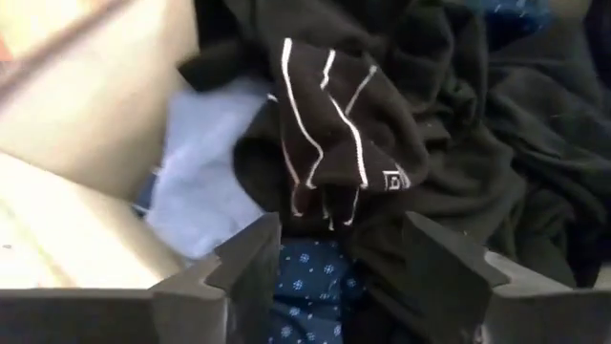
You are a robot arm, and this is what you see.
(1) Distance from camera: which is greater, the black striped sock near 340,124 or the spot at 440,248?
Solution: the black striped sock near 340,124
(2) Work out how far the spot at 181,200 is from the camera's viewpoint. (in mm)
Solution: approximately 155 millimeters
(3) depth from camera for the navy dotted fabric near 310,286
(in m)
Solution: approximately 0.158 meters
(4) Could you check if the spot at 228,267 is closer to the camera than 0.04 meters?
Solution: no
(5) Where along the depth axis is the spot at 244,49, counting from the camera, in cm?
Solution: approximately 16.8 centimeters
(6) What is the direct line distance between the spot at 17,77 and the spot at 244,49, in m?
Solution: approximately 0.098 meters
